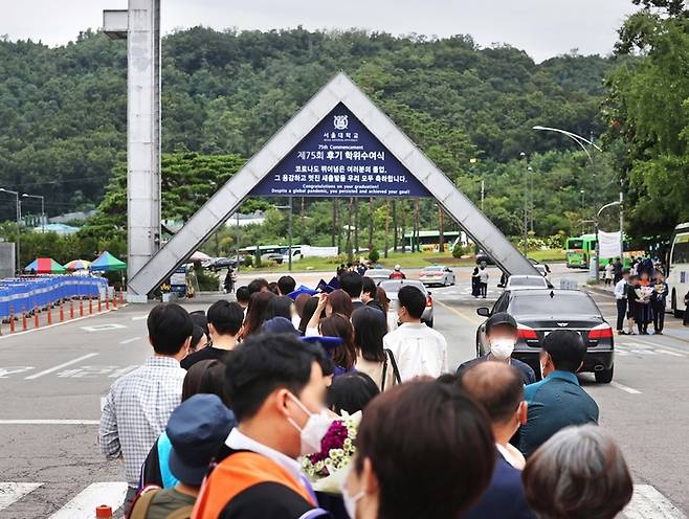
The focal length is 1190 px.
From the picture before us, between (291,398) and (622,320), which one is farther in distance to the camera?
(622,320)

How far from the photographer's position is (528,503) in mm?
4059

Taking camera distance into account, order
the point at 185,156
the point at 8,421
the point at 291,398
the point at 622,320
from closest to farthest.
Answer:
the point at 291,398 → the point at 8,421 → the point at 622,320 → the point at 185,156

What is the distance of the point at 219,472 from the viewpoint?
3629 mm

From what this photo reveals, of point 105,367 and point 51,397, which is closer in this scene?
point 51,397

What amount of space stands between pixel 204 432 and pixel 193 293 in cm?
5332

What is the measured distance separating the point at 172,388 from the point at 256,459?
2.98 m

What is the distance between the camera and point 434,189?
48.6m

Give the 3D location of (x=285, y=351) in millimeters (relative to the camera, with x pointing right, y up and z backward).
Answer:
(-195, -302, -3920)

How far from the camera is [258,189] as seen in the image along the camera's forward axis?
48.7 metres

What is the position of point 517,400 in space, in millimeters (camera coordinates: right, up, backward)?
(706, -574, -4848)

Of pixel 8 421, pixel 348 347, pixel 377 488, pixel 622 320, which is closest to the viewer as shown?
pixel 377 488

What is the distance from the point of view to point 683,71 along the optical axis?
3891 cm

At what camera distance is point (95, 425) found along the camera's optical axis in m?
14.9

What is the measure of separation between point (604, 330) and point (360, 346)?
11242mm

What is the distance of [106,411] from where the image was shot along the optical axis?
6.61 m

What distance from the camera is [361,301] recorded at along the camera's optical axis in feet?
42.3

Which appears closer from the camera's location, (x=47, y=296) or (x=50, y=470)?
(x=50, y=470)

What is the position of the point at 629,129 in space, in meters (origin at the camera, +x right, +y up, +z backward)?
(11.74, 5.36, -48.97)

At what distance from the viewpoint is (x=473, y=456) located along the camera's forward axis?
299 centimetres

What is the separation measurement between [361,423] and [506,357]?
18.9ft

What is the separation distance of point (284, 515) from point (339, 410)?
2585mm

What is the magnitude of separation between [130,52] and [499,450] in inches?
1801
